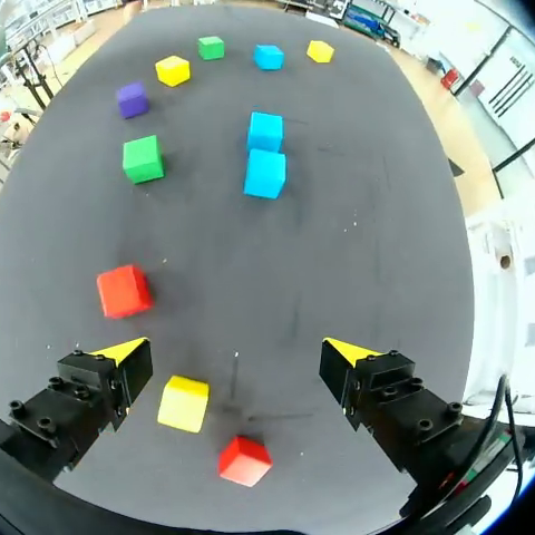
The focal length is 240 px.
Prompt: Quick check: width of the blue cube seen at 265,177?
Response: around 1.3 in

Prompt: quick check: the red cube seen at 124,292 or the small green cube seen at 142,153 closer to cam?
Response: the red cube

